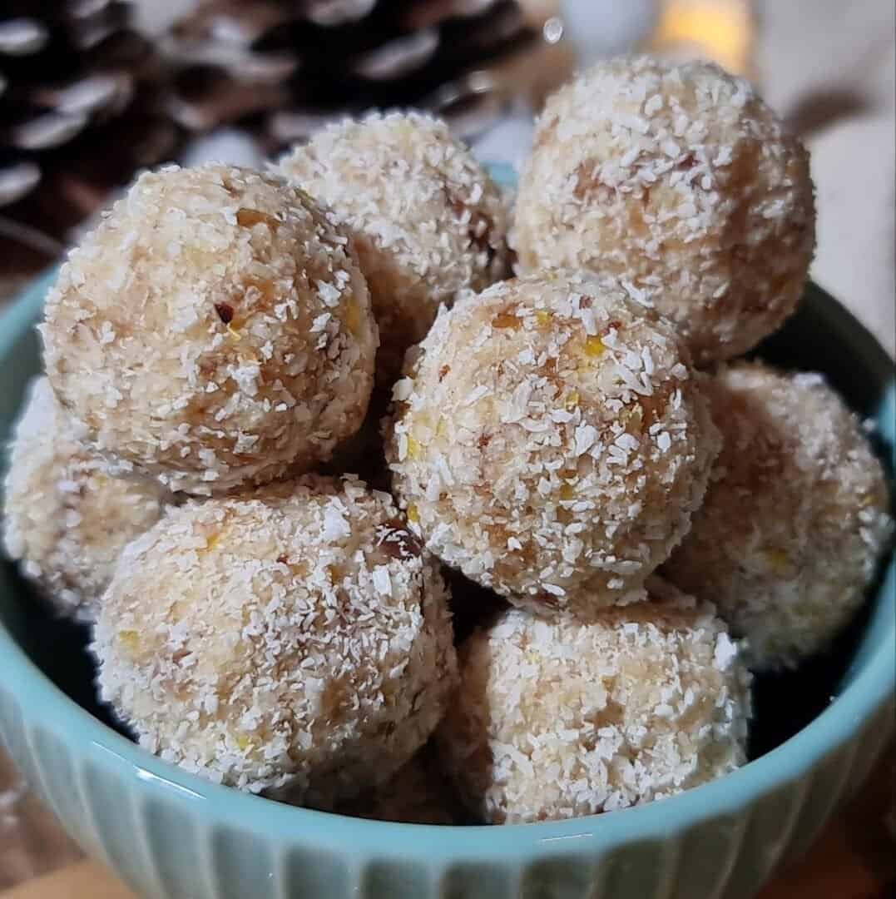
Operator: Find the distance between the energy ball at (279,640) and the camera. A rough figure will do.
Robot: 16 centimetres.
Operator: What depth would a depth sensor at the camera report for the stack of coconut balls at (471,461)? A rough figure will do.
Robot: 17 centimetres.
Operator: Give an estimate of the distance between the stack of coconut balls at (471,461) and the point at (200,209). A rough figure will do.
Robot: 3 centimetres.
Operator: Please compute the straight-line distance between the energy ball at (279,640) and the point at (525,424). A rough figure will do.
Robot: 3 centimetres.
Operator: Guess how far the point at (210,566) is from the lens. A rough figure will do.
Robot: 17 centimetres.
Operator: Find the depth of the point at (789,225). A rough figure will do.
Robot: 18 centimetres.
